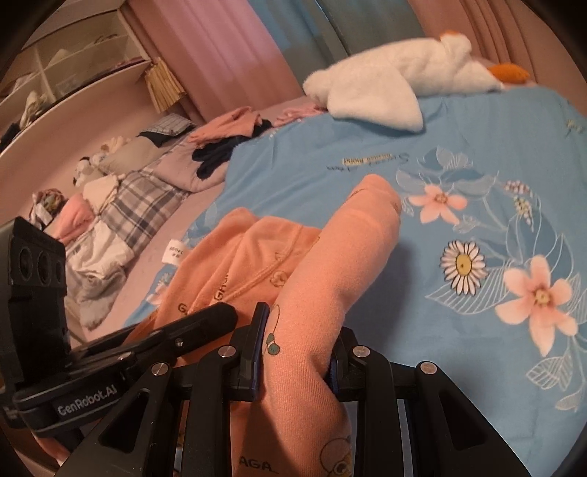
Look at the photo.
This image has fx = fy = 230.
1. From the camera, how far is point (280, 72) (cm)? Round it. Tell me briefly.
The depth of point (280, 72) is 108 cm.
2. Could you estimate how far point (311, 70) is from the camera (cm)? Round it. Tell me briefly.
From the viewpoint of this photo, point (311, 70) is 100 cm away.
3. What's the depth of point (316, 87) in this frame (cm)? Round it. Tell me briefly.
The estimated depth of point (316, 87) from the camera is 54 cm.
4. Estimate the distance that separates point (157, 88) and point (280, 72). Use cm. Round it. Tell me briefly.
Point (280, 72) lies at a distance from point (157, 88) of about 94 cm.
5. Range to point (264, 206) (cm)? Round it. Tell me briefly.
In this image, the depth of point (264, 206) is roughly 46 cm.
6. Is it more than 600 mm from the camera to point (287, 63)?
yes
